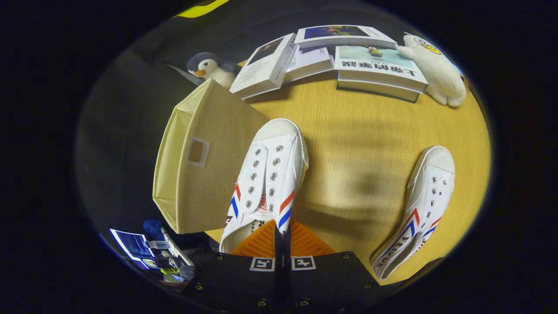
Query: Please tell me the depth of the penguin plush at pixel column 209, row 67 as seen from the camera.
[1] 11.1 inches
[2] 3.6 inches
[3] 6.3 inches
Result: 1
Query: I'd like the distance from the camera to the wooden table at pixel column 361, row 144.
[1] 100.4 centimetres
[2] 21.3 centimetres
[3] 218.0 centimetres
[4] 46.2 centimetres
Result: 2
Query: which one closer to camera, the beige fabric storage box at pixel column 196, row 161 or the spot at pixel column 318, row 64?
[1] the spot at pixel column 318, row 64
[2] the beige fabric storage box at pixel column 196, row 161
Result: 2
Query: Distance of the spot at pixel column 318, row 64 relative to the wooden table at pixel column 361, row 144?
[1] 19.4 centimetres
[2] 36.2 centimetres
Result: 1
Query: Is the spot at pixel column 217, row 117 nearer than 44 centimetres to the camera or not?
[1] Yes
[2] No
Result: 1
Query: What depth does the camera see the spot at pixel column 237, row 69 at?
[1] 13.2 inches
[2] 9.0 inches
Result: 1
